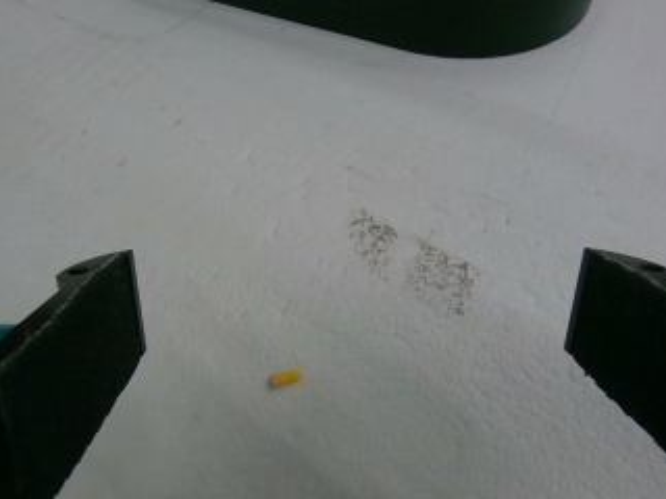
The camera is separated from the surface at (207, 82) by 22.4 centimetres.
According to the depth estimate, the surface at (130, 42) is 24.5 centimetres from the camera.
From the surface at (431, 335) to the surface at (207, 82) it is 16.5 centimetres.
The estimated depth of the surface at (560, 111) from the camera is 20.8 centimetres.
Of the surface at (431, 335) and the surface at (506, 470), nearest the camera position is the surface at (506, 470).
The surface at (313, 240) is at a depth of 17.0 centimetres.
